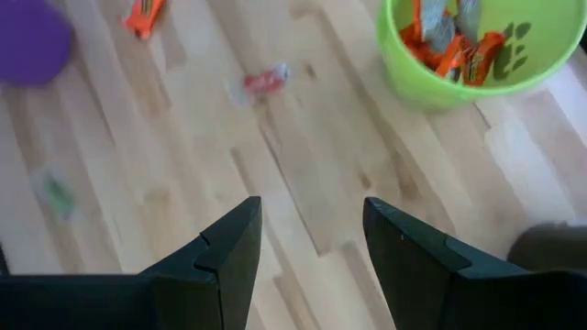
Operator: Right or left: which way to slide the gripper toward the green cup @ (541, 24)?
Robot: I'm going with right.
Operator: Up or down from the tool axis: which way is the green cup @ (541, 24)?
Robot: The gripper should go up.
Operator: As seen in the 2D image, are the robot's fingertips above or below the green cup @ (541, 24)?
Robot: The robot's fingertips appear below the green cup @ (541, 24) in the 2D image.
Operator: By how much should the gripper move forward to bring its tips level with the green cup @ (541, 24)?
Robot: Around 18.6 cm forward.
